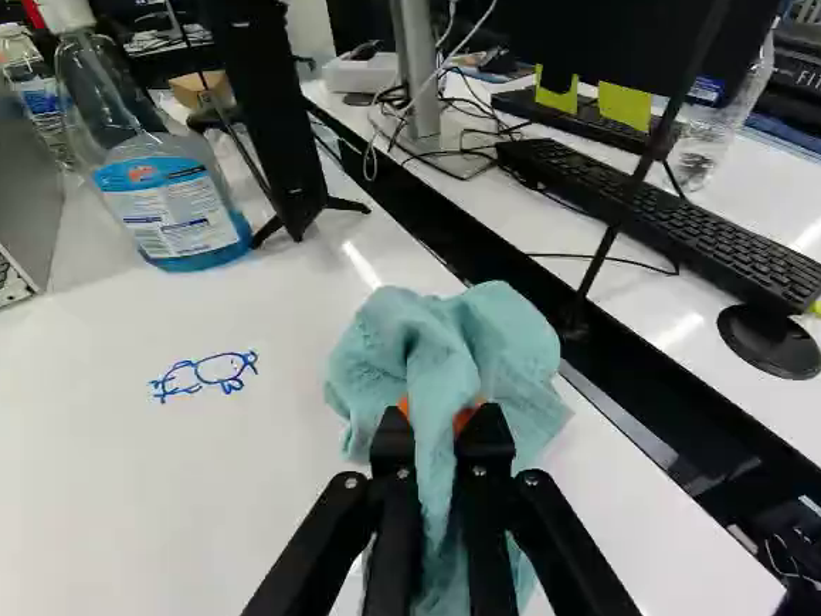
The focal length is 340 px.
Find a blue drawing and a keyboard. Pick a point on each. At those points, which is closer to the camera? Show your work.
Blue drawing: at (206, 374), depth ≈ 29.2 cm
Keyboard: at (657, 217), depth ≈ 39.7 cm
Compare the depths: 29.2 < 39.7
Answer: blue drawing
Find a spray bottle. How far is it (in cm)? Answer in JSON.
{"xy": [169, 196], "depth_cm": 31.8}
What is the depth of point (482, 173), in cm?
52.3
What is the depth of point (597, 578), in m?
0.09
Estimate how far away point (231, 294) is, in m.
0.35
